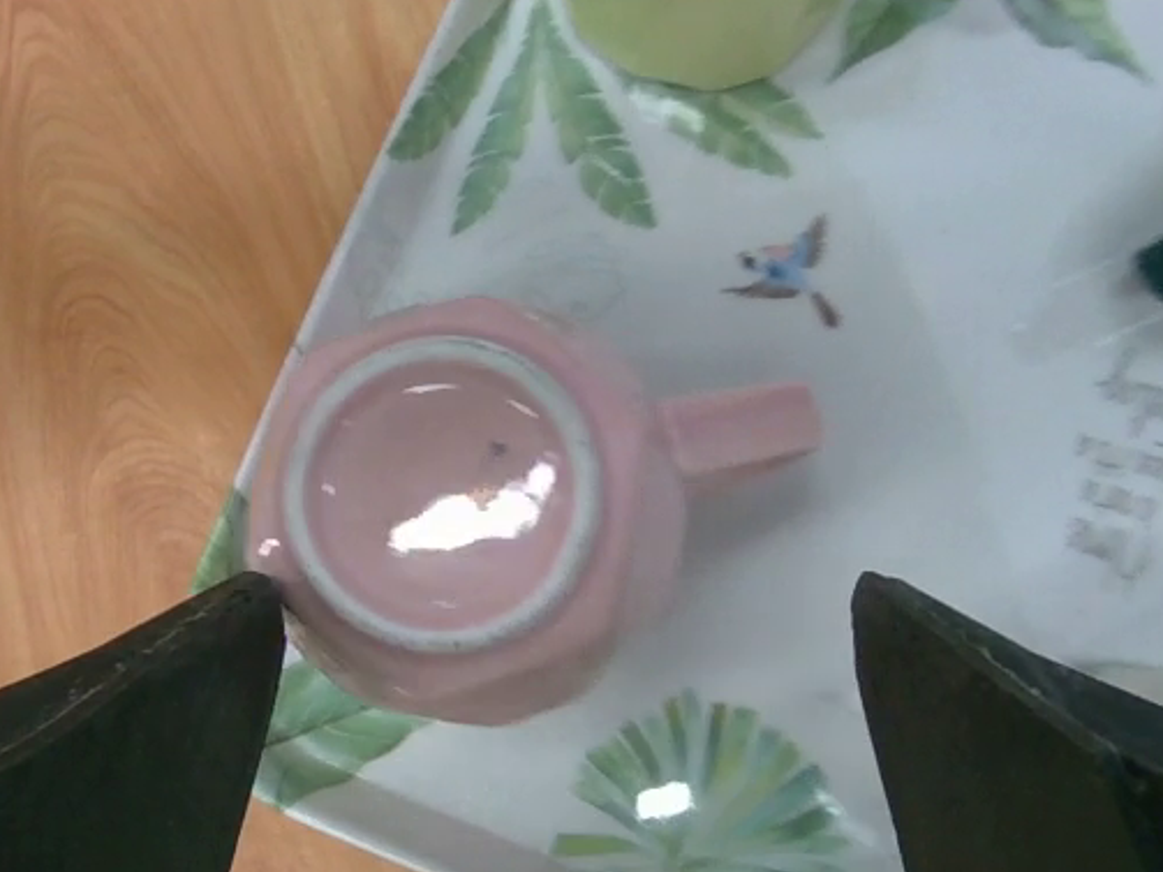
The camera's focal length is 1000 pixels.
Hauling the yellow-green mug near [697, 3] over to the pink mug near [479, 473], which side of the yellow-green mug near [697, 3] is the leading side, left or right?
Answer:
left
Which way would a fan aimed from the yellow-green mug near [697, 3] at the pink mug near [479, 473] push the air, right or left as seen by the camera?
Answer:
left
